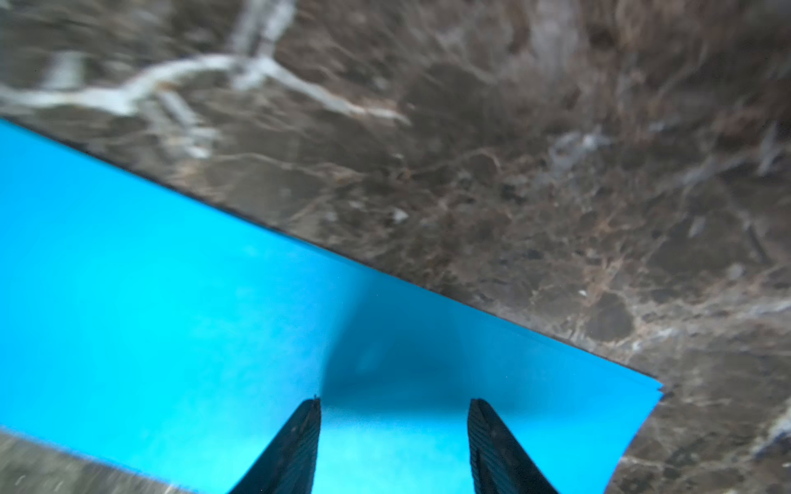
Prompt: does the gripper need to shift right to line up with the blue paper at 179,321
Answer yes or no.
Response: No.

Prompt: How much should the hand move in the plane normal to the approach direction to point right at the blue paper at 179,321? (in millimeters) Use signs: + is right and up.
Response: (-76, 23)

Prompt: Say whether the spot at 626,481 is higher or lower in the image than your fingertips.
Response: Lower.

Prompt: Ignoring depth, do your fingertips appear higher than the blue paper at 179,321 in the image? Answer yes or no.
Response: No.

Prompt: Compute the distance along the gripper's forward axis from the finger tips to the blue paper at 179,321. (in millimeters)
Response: 15

